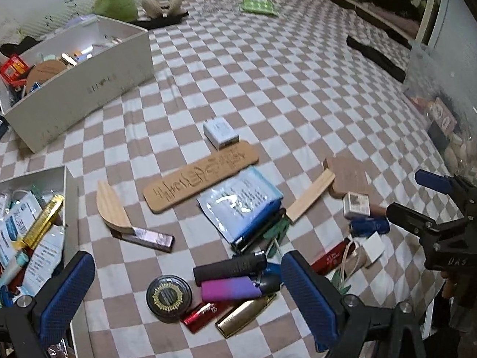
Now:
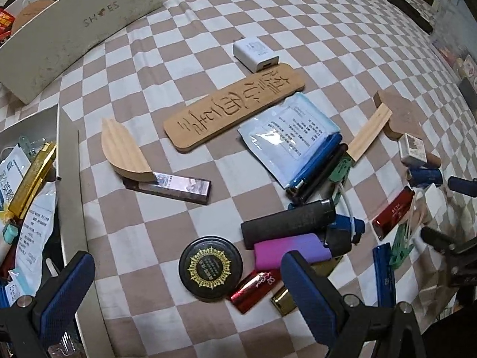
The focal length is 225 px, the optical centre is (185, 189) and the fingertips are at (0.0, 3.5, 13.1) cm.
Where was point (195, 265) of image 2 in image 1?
[158, 294]
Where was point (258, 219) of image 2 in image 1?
[207, 265]
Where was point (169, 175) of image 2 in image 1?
[144, 230]
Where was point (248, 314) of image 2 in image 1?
[198, 334]
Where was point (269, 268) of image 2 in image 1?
[212, 300]
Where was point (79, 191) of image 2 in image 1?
[77, 234]
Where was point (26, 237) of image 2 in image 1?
[36, 263]
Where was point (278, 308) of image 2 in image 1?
[221, 331]
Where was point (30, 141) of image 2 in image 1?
[40, 190]
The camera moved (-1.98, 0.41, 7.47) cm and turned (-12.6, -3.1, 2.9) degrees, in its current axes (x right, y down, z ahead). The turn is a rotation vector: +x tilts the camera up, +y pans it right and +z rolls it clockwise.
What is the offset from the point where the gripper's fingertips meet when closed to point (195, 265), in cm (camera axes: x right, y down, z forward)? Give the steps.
Match in image 1: (158, 294)
Lens distortion: too large to triangulate
Depth by eye ≈ 16.1 cm
Right of the camera ≈ 0.7 cm
Down from the camera ≈ 5.7 cm
Offset = (right, down, depth) − fingertips = (0.7, 5.7, 16.1) − (0.0, 3.5, 13.1) = (0.7, 2.2, 3.0) cm
Would the fingertips close on that exact spot? no
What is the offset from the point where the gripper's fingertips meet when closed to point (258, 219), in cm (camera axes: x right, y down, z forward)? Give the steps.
Match in image 1: (207, 265)
Lens distortion: too large to triangulate
Depth by eye ≈ 17.0 cm
Right of the camera ≈ 5.8 cm
Down from the camera ≈ 2.4 cm
Offset = (right, down, depth) − fingertips = (5.8, 2.4, 17.0) − (0.0, 3.5, 13.1) = (5.8, -1.1, 3.9) cm
Would the fingertips close on that exact spot? no
